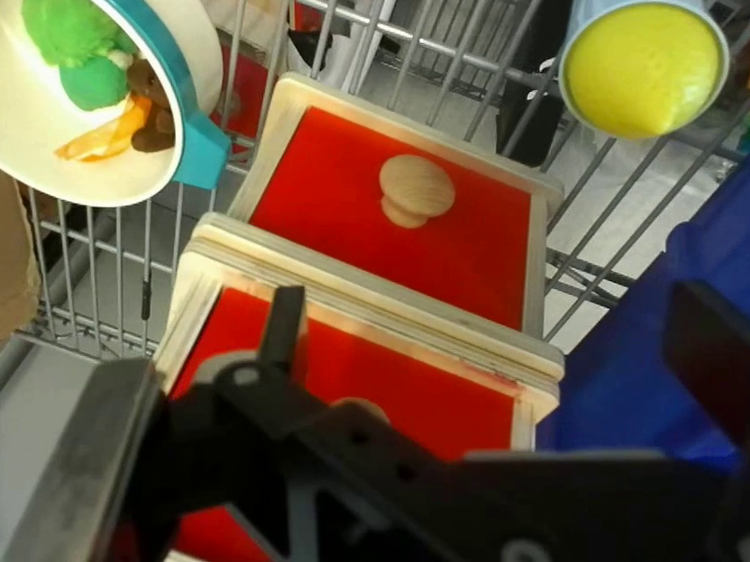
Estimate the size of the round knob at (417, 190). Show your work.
True size ≈ 3.0 cm
Edge pixels: (414, 155), (420, 225)
Apparent size = √((420 - 414)² + (225 - 155)²) = 70 px
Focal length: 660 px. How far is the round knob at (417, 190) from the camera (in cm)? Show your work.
Distance from the camera = focal length × true size / apparent size = 660 × 3.0 / 70 = 28.3 cm
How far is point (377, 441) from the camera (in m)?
0.090
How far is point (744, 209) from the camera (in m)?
0.258
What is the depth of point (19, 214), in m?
0.429
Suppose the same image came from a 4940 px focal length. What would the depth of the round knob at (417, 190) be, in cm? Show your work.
Distance from the camera = focal length × true size / apparent size = 4940 × 3.0 / 70 = 211.7 cm
